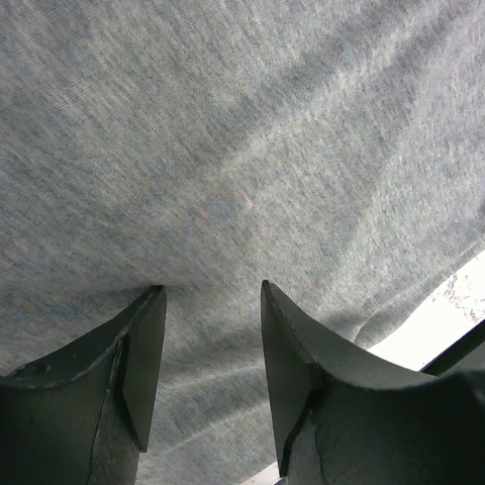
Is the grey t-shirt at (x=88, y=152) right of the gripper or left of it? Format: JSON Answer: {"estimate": "left"}
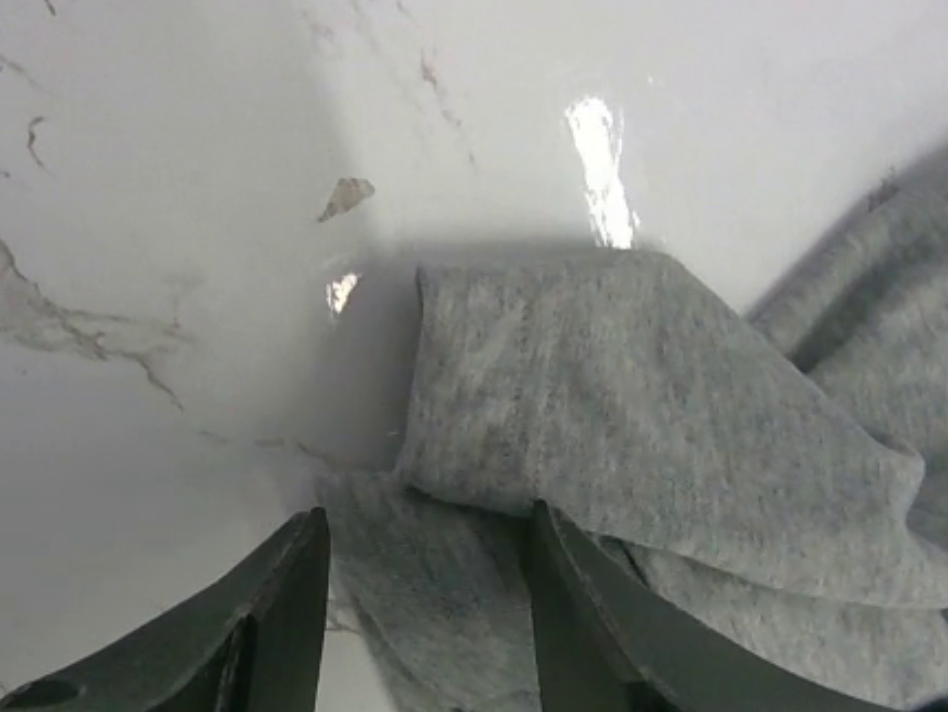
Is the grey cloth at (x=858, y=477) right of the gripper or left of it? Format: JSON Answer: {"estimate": "right"}
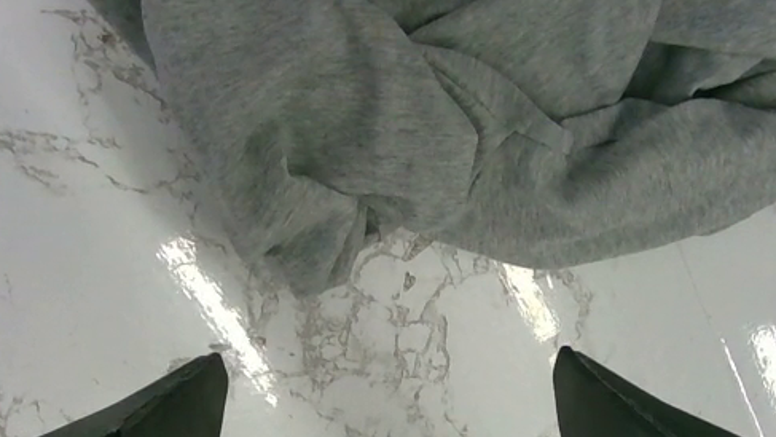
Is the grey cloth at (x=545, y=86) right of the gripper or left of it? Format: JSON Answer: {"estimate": "right"}
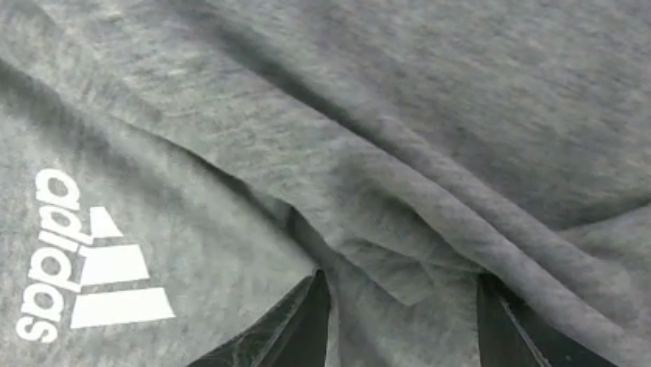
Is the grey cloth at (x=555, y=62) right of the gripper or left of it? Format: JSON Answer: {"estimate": "right"}
